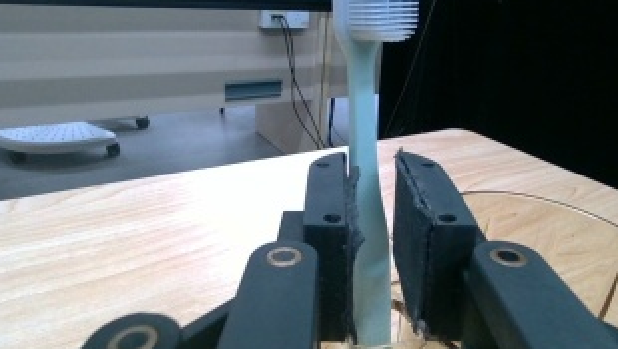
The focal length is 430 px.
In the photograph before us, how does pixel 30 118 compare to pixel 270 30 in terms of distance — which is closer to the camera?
pixel 30 118

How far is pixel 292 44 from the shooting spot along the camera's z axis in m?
1.528

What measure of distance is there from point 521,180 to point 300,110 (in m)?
1.396

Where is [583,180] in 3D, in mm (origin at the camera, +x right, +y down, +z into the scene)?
(275, 6, 420)

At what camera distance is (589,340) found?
0.053 m

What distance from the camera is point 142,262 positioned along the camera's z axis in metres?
0.273

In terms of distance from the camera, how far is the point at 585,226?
14.6 cm

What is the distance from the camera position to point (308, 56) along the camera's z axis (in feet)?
5.189

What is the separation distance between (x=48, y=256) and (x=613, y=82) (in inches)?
48.42

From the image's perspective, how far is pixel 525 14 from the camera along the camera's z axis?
4.069 feet

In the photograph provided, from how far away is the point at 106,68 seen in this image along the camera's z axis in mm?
1280

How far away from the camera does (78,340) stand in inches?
8.52

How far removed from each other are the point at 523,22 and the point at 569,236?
132.2 cm

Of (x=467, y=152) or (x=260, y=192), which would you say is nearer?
(x=260, y=192)

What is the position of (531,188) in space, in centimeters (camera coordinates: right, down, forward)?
(21.0, 1.3, 39.9)

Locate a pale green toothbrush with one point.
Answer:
(367, 126)

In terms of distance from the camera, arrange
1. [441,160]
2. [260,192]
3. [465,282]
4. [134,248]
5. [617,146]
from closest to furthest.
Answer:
[465,282] < [134,248] < [260,192] < [441,160] < [617,146]

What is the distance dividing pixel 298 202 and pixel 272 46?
1.241 m
